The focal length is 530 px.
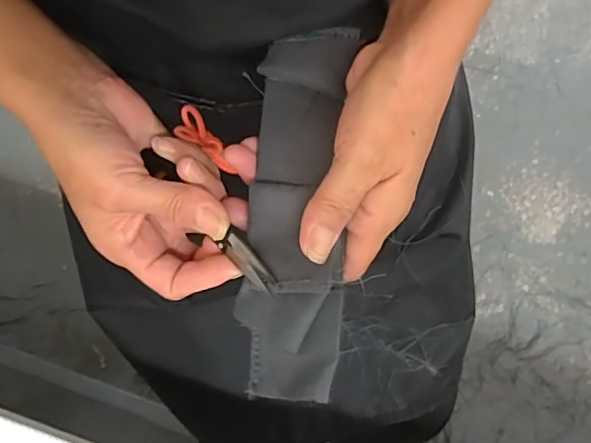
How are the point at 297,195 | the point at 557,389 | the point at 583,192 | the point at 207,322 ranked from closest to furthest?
the point at 297,195
the point at 207,322
the point at 557,389
the point at 583,192

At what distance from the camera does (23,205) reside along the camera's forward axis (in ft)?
3.90

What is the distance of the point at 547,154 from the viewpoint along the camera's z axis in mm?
1198

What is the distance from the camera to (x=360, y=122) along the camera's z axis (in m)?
0.22

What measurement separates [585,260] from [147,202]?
1125mm

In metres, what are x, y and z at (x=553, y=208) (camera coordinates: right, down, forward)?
(0.568, -0.028, 1.162)

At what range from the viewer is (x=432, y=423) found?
20.71 inches

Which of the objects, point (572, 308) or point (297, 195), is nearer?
point (297, 195)

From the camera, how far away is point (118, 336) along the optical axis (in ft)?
1.49

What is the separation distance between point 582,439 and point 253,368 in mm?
1055

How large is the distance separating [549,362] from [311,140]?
1017 mm

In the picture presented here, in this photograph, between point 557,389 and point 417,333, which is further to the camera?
point 557,389

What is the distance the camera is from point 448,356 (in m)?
0.48

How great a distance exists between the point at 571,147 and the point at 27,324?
1237mm

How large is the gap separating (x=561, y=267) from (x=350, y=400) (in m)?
0.83

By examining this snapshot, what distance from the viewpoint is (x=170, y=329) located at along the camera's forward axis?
17.62 inches

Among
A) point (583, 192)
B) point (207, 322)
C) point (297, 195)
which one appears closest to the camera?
point (297, 195)

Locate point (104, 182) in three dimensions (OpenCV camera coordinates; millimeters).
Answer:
(-84, -17, 233)

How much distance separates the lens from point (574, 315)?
109.9 cm

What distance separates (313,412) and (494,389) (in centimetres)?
74.3

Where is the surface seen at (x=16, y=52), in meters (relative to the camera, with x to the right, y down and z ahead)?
(-0.133, -0.081, 0.252)

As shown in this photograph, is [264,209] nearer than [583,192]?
Yes

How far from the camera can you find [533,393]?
3.461ft
